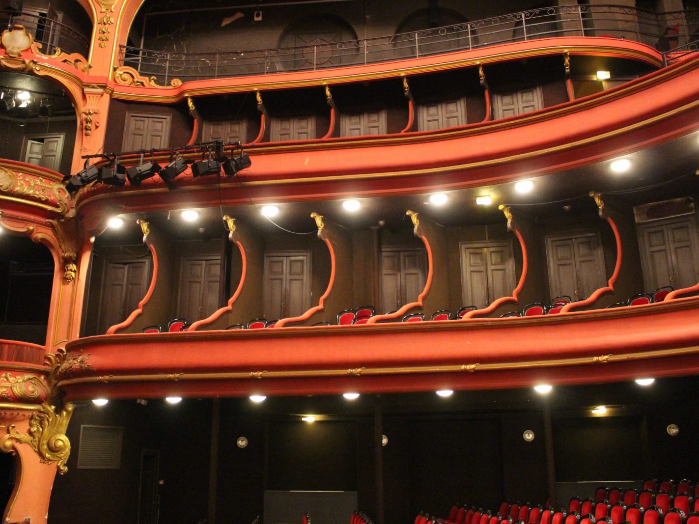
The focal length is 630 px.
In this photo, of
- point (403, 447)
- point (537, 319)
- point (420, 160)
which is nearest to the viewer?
point (537, 319)

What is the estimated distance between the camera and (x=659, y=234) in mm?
9699

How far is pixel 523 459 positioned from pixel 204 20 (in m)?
10.9

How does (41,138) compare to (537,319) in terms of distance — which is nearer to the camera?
(537,319)

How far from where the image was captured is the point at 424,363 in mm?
7714

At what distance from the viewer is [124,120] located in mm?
11674

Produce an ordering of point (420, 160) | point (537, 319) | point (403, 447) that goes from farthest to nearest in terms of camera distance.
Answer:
1. point (403, 447)
2. point (420, 160)
3. point (537, 319)

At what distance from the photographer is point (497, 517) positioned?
7452mm

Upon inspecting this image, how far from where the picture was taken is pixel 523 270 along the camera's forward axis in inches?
365

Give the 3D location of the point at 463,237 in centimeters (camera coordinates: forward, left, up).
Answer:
(1092, -199, 43)

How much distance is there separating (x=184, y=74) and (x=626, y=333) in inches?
393

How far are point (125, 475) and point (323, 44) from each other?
8.58m

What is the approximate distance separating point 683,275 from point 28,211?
403 inches

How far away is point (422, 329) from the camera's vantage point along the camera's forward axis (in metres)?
7.85

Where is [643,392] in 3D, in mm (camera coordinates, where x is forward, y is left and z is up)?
(9111, -4238, -1882)

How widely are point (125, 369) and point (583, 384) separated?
5855 millimetres

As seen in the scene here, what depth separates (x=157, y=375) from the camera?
8.30 metres

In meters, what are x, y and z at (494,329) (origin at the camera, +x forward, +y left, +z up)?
(7.64, -1.76, -0.82)

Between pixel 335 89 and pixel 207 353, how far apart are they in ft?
19.4

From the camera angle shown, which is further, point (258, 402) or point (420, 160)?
point (258, 402)

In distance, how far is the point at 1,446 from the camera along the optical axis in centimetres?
891

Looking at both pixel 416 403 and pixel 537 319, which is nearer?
pixel 537 319

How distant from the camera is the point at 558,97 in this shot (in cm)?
1116
